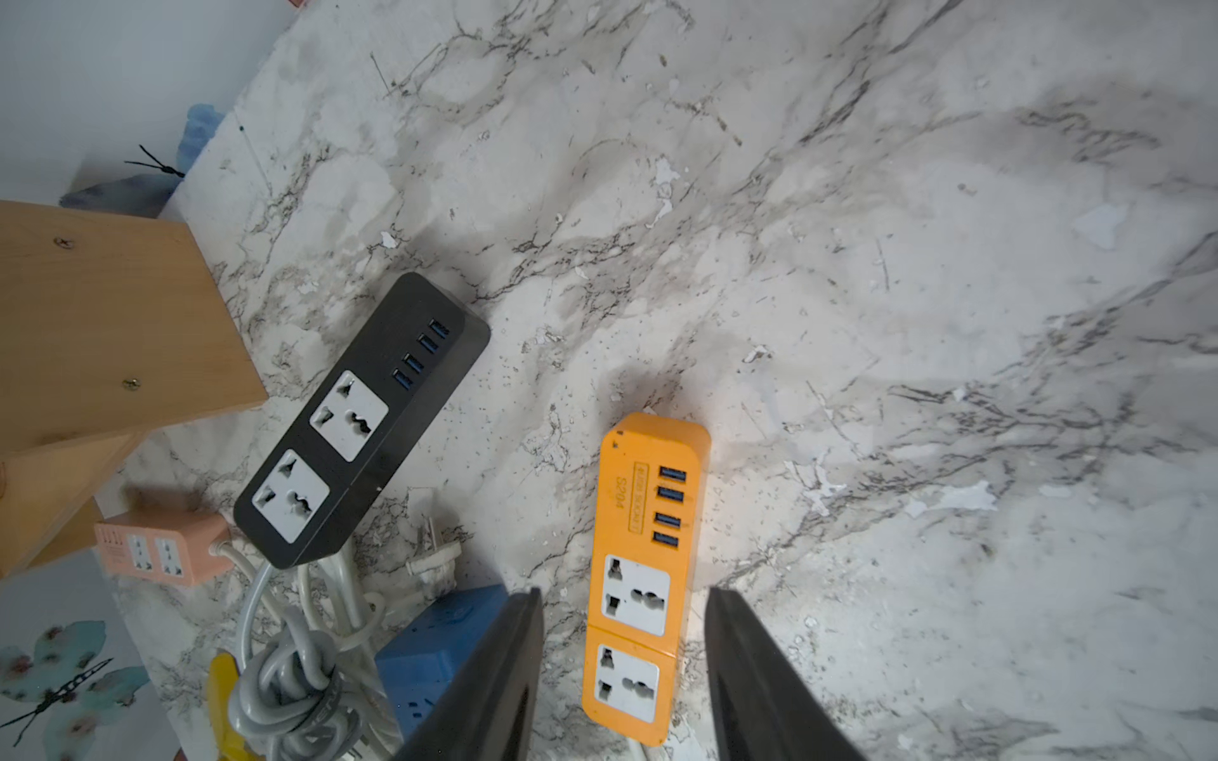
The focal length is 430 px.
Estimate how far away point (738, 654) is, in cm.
7.9
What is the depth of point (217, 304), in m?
0.335
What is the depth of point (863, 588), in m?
0.204
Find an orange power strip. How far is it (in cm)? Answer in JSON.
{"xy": [653, 450], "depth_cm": 19.9}
